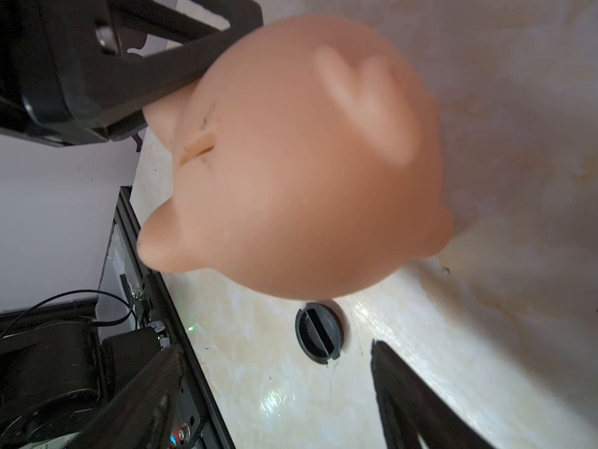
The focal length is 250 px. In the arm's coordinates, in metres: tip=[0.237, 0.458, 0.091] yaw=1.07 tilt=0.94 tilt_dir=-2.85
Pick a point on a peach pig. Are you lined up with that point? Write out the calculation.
Peach pig: at (294, 154)
Spot straight below the gripper: (366, 322)
Offset right in the picture ≈ 0.031 m (measured in the arm's xy plane; from this camera angle, the point appears left of the landing spot)
Offset up in the picture ≈ 0.059 m
Picture right, in the arm's axes = (cos(yaw), sin(yaw)) = (cos(1.07), sin(1.07)) = (0.480, 0.877)
Picture up, in the arm's axes = (-sin(yaw), cos(yaw)) = (-0.877, 0.480)
Move = offset right · picture right + offset up · picture up = 0.031 · (0.480, 0.877) + 0.059 · (-0.877, 0.480) = (-0.037, 0.056) m
Target = tip + move = (0.237, 0.458) + (-0.037, 0.056) = (0.200, 0.514) m
Length of the move = √((-0.037)² + 0.056²) = 0.067 m
Lined up (within 0.02 m)? 0.067 ≥ 0.02, so no
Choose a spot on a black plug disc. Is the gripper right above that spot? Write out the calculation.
Black plug disc: at (319, 334)
Spot straight below the gripper: (366, 322)
Offset right in the picture ≈ -0.029 m
Offset up in the picture ≈ -0.011 m
Picture right, in the arm's axes = (cos(yaw), sin(yaw)) = (cos(1.07), sin(1.07)) = (0.480, 0.877)
Picture up, in the arm's axes = (-sin(yaw), cos(yaw)) = (-0.877, 0.480)
Move = offset right · picture right + offset up · picture up = -0.029 · (0.480, 0.877) + (-0.011) · (-0.877, 0.480) = (-0.004, -0.031) m
Target = tip + move = (0.237, 0.458) + (-0.004, -0.031) = (0.233, 0.427) m
Length of the move = √((-0.004)² + (-0.031)²) = 0.031 m
Lined up (within 0.02 m)? 0.031 ≥ 0.02, so no
